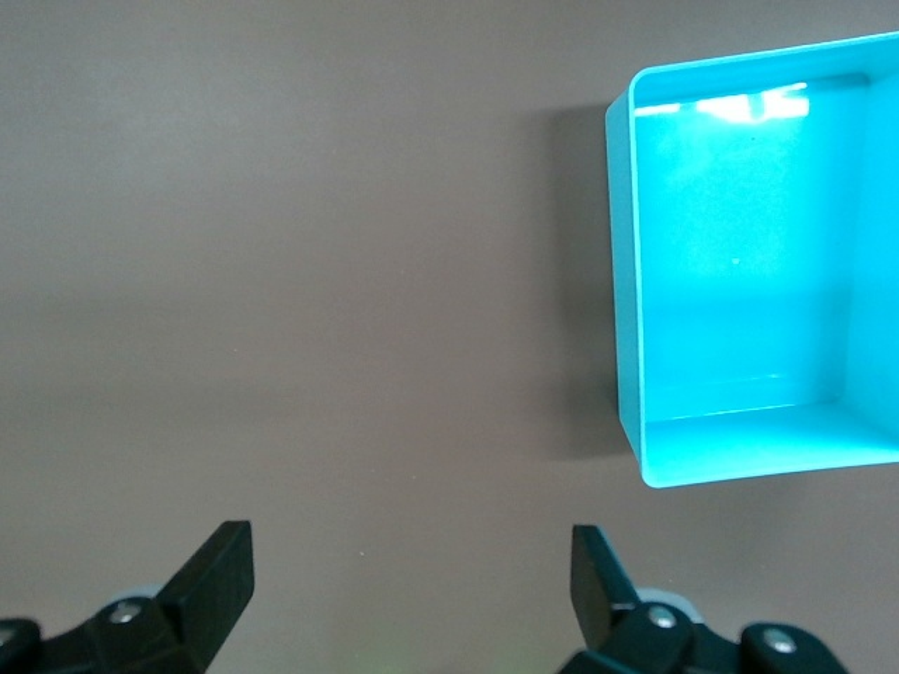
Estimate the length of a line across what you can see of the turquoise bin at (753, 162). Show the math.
Real size ≈ 31.9 cm
Edge pixels: (751, 53), (770, 474)
Apparent size = sqrt((770 - 751)^2 + (474 - 53)^2) = 421 px
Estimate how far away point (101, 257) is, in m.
0.500
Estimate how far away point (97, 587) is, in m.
0.600
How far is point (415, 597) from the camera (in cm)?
59.9
